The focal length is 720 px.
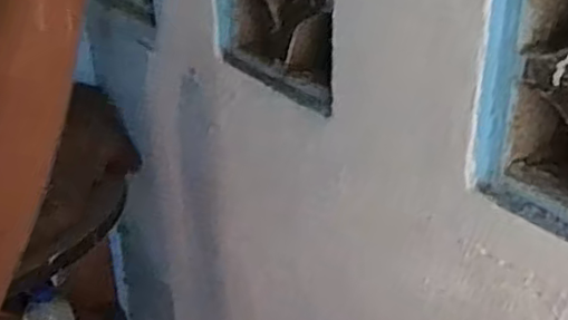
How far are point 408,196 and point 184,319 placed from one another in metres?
0.653

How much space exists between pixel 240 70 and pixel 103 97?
1.354 feet

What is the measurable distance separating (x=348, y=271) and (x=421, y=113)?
204 mm

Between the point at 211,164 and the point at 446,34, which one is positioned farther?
the point at 211,164

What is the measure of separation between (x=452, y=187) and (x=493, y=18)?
12.7cm

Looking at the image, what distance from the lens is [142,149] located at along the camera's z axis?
3.353 feet

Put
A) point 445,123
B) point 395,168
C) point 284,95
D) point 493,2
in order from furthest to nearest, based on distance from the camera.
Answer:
1. point 284,95
2. point 395,168
3. point 445,123
4. point 493,2

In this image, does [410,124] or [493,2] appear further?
[410,124]

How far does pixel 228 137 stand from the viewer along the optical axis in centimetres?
80.3

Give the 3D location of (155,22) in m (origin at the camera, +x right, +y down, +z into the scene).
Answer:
(-0.153, -0.164, 0.861)

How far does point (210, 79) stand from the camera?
792 millimetres

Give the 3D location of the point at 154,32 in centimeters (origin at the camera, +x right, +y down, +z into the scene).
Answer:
(-15.7, -15.4, 87.3)

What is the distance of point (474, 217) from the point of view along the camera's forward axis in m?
0.508

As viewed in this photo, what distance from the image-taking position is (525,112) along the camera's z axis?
0.484 m

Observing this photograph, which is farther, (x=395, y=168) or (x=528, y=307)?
(x=395, y=168)

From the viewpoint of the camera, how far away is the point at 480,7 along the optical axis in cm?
45.6

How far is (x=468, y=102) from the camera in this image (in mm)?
484

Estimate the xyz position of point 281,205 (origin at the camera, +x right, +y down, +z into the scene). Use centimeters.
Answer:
(-0.2, 4.7, 74.0)

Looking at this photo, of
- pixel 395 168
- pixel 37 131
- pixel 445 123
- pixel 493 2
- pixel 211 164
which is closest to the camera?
pixel 37 131

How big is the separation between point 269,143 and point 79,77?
45.8 cm

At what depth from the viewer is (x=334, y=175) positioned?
2.082 ft

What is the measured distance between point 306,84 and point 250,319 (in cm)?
36.9

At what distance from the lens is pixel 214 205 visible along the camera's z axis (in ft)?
2.944
